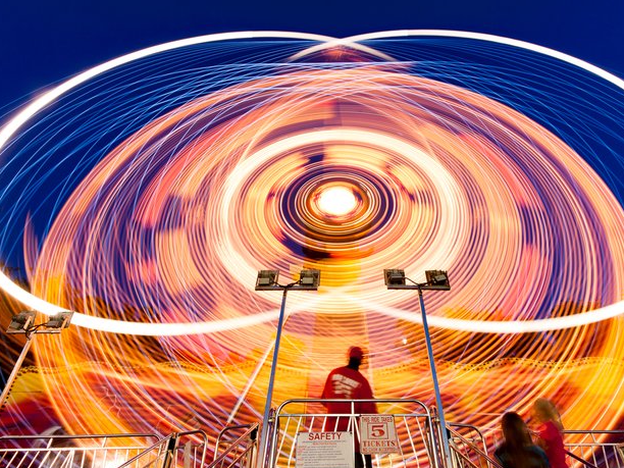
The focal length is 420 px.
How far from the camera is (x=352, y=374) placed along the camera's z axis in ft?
18.6

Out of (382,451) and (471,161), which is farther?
(471,161)

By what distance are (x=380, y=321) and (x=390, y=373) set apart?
2.41 meters

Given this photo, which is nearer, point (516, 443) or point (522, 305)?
point (516, 443)

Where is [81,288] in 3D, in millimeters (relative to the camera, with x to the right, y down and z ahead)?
(-7151, 1690, 13455)

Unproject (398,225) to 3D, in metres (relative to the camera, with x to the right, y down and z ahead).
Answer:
(2.84, -0.27, 13.65)

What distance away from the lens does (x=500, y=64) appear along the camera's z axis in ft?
44.9

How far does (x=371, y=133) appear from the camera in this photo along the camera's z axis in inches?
564

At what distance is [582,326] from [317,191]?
9465mm

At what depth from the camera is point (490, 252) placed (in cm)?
1249

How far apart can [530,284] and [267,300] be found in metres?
8.38

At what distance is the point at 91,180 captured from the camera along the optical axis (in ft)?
44.9

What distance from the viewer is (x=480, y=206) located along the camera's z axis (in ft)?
42.0

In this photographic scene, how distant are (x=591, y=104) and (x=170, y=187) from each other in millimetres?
13617

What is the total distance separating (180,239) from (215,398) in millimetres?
6652

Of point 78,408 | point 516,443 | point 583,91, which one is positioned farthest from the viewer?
point 78,408

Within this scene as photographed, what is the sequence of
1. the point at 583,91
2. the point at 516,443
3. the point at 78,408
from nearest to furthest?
the point at 516,443
the point at 583,91
the point at 78,408

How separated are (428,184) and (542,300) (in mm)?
5062

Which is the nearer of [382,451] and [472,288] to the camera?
[382,451]

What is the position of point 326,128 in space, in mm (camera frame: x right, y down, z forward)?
(531, -3624, 14605)

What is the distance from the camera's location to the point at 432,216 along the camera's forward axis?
42.9 ft

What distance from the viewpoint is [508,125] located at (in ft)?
43.4

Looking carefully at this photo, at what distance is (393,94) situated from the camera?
14.3 meters
